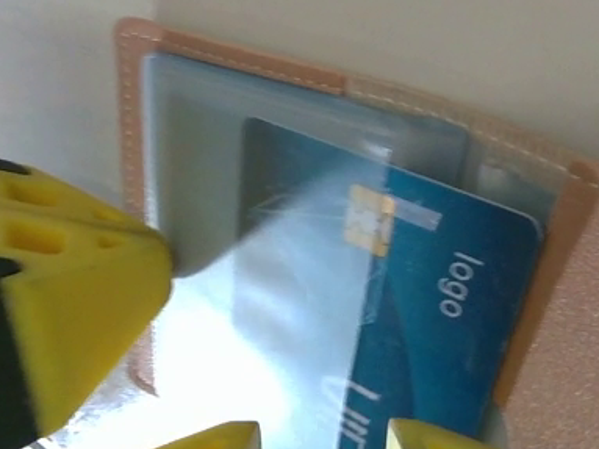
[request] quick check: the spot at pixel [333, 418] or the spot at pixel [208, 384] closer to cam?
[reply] the spot at pixel [333, 418]
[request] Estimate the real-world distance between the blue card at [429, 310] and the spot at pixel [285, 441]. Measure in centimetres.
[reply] 5.3 centimetres
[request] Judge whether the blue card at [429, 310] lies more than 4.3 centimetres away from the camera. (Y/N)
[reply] Y
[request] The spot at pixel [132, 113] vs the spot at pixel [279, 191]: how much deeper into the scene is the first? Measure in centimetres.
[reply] 3.5 centimetres
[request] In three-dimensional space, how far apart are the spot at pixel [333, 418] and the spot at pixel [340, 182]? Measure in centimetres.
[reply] 5.0 centimetres
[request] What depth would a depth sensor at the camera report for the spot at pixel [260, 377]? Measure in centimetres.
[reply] 13.5 centimetres
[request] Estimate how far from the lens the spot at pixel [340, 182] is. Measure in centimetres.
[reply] 10.4 centimetres
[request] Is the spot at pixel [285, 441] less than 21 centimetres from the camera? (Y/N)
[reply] Y
